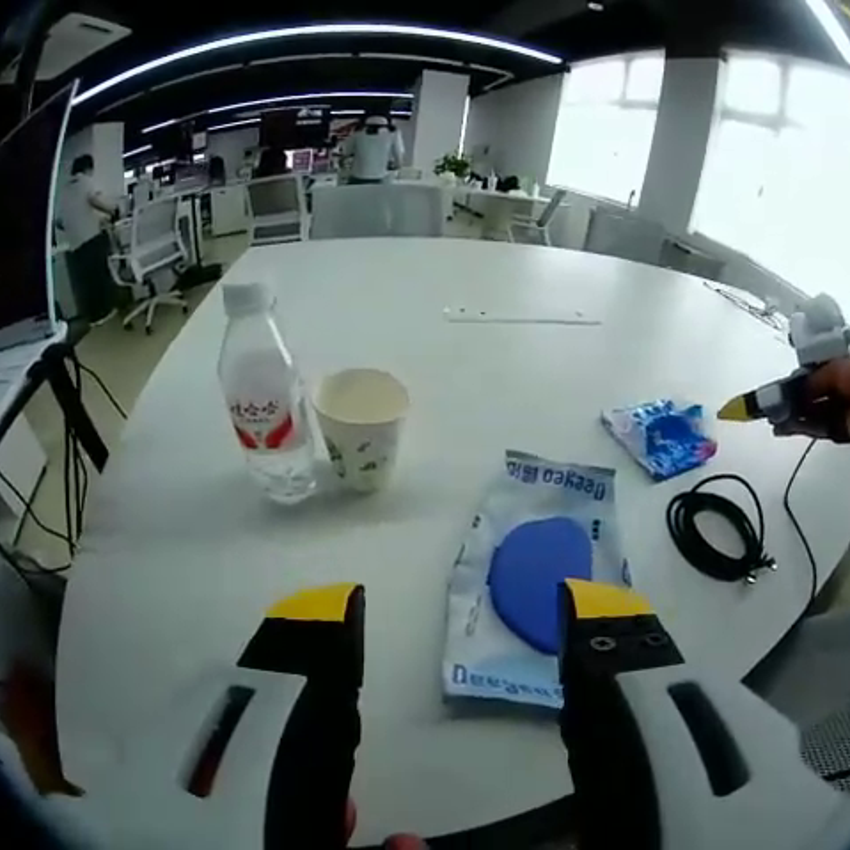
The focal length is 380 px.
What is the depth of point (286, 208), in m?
2.10
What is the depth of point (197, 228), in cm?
255.5
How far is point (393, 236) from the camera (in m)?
1.09
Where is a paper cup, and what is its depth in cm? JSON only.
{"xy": [362, 403], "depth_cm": 29.0}
